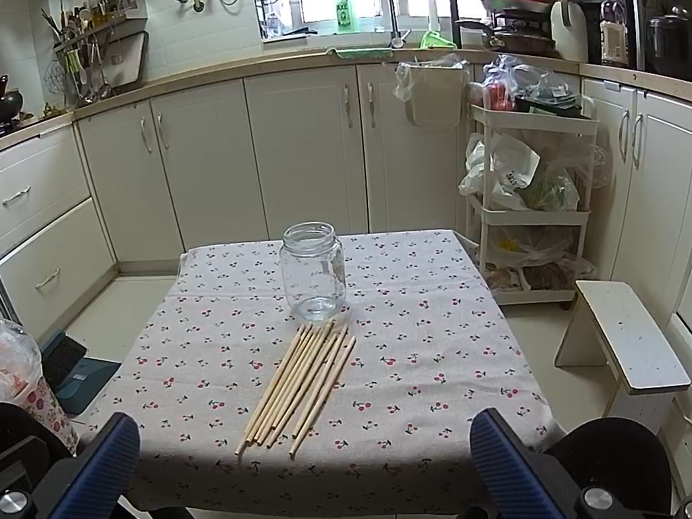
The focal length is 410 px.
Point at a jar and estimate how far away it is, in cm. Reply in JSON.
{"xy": [313, 271], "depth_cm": 51.4}
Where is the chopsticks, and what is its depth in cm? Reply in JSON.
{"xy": [302, 386], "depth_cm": 44.6}
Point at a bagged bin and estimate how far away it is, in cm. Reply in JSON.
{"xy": [22, 377], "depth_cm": 74.0}
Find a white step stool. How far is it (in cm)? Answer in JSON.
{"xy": [625, 347], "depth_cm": 62.5}
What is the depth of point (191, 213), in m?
1.50
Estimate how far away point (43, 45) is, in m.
1.48
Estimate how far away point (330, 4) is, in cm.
149.3
